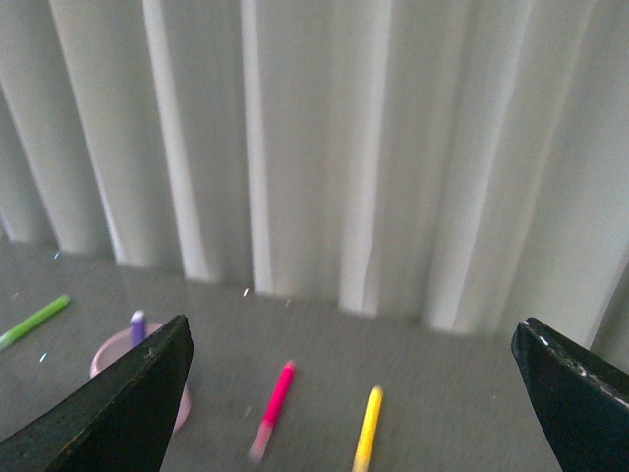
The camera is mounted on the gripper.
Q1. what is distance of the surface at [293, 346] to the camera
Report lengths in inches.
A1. 23.1

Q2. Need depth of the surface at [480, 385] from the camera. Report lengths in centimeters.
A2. 52.5

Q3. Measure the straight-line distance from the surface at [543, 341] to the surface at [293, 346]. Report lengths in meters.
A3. 0.525

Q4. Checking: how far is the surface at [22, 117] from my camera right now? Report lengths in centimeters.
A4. 64.5

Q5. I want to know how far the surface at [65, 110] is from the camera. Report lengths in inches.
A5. 25.7

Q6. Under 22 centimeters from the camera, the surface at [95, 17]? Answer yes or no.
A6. No

